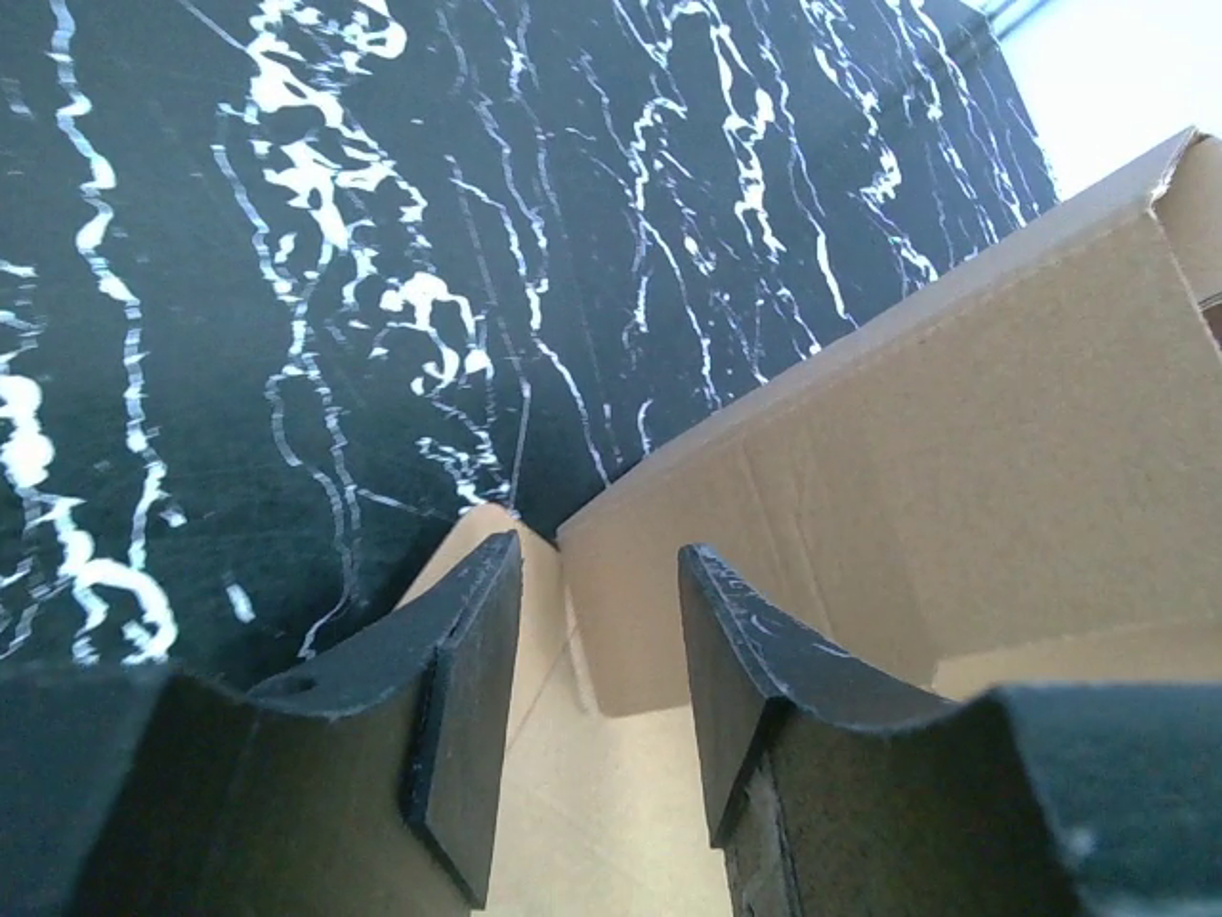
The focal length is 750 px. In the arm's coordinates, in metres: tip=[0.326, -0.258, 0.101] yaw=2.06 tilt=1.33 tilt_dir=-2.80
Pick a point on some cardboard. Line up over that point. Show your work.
Cardboard: at (978, 491)
Where the gripper would land: (443, 637)
Gap right in the image: about 0.056 m
Gap up in the image: about 0.011 m
Image right, in the arm's axes = (cos(yaw), sin(yaw)) = (cos(2.06), sin(2.06)) = (-0.470, 0.883)
Image up, in the arm's axes = (-sin(yaw), cos(yaw)) = (-0.883, -0.470)
Move = gap right * image right + gap up * image up = 0.056 * (-0.470, 0.883) + 0.011 * (-0.883, -0.470) = (-0.036, 0.044) m
Target = tip + move = (0.326, -0.258) + (-0.036, 0.044) = (0.290, -0.214) m
Length of the move = sqrt((-0.036)^2 + 0.044^2) = 0.057 m
Lined up to begin with (within 0.02 m)? 0.057 >= 0.02, so no
